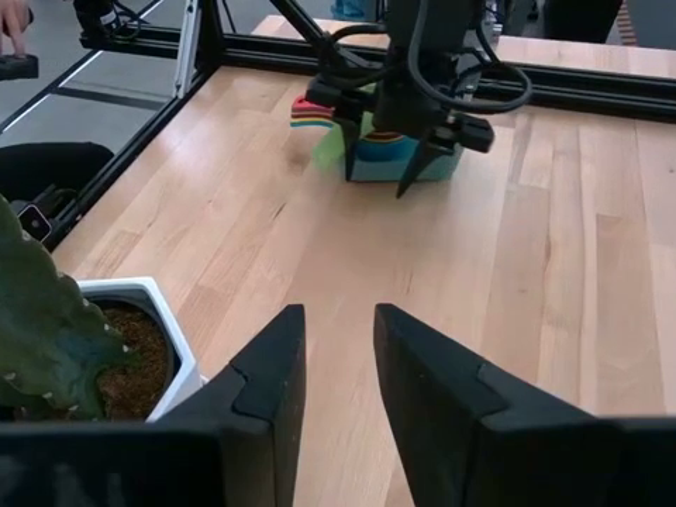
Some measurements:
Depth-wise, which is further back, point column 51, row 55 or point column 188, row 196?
Point column 51, row 55
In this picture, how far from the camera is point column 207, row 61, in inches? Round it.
Roughly 29 inches
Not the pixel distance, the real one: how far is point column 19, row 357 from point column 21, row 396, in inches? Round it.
Roughly 2 inches
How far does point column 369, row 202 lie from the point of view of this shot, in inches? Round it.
Roughly 21 inches
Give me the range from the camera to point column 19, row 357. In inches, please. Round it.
Roughly 7 inches
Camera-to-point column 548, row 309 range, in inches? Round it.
Roughly 17 inches
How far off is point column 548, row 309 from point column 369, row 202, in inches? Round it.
Roughly 8 inches
